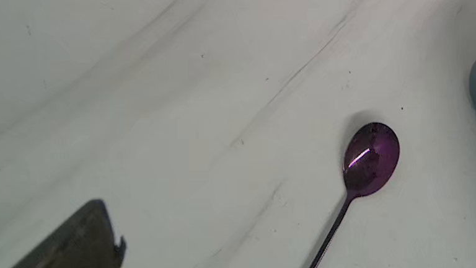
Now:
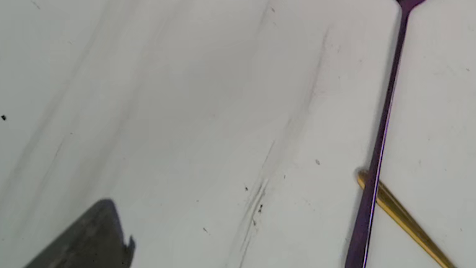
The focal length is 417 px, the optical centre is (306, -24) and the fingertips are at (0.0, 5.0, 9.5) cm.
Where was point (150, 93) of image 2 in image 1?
[99, 167]
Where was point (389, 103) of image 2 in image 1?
out of view
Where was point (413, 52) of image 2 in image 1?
[343, 236]
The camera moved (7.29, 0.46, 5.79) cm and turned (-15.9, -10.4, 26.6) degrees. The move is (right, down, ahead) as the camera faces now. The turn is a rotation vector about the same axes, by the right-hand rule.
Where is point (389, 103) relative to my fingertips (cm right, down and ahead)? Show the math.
In image 1: out of view, so can't triangulate
Depth: about 26.0 cm
Right of the camera: about 5.2 cm
Down from the camera: about 7.5 cm
From the fingertips = (right, down, depth) - fingertips = (5.2, 7.5, 26.0) - (0.0, 5.0, 9.5) = (5.2, 2.5, 16.5) cm
Would closing now pinch that exact spot? no
